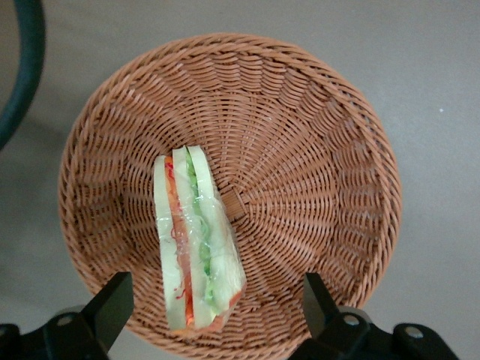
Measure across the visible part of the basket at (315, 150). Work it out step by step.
True size ≈ 29.0 cm
Edge pixels: (58, 196), (400, 196)
Size in the image = 400 - 58 = 342 px
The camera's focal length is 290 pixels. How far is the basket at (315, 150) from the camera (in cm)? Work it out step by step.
Depth = focal length * true size / size in the image = 290 * 29.0 / 342 = 24.6 cm
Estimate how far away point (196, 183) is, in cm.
24.5
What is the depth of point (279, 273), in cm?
29.8
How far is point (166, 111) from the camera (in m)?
0.28
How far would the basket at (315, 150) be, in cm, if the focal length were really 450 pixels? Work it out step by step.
Depth = focal length * true size / size in the image = 450 * 29.0 / 342 = 38.2 cm
